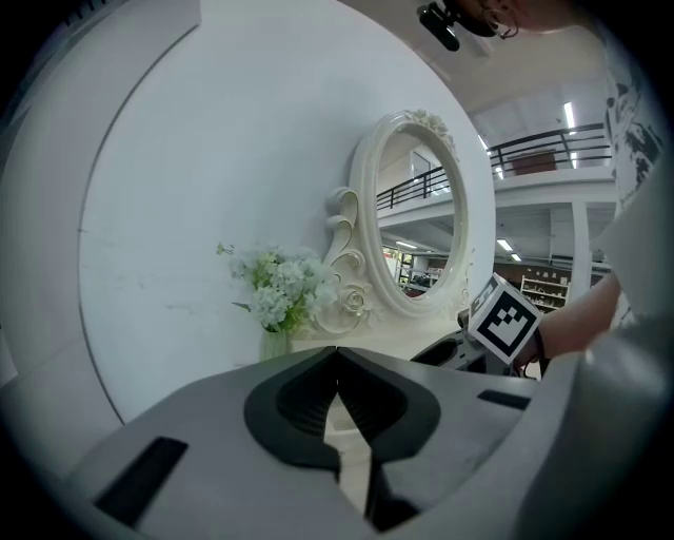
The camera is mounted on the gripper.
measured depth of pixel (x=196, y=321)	0.268 m.
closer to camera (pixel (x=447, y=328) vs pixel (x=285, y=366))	Pixel (x=285, y=366).
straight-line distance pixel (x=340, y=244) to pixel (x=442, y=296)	0.414 m.
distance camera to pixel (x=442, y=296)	0.483 m.
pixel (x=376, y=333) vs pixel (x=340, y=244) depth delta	0.062 m.
